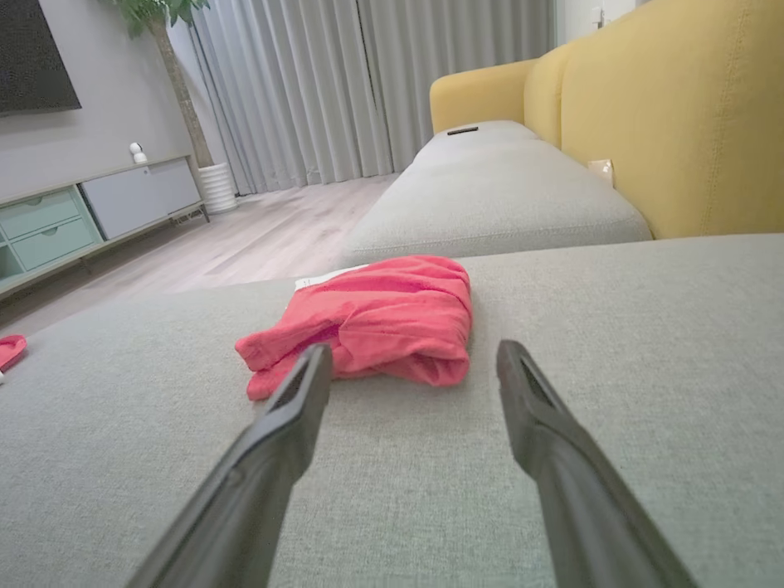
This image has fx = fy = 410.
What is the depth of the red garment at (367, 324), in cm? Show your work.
Actual span ≈ 14.8 cm
Edges: (254, 333), (471, 317)
Apparent span = √((471 - 254)² + (333 - 317)²) = 218 px
Distance = focal length · actual span / apparent span = 410 · 14.8 / 218 = 27.8 cm
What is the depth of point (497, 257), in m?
0.485
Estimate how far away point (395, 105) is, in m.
3.616
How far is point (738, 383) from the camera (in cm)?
23.5
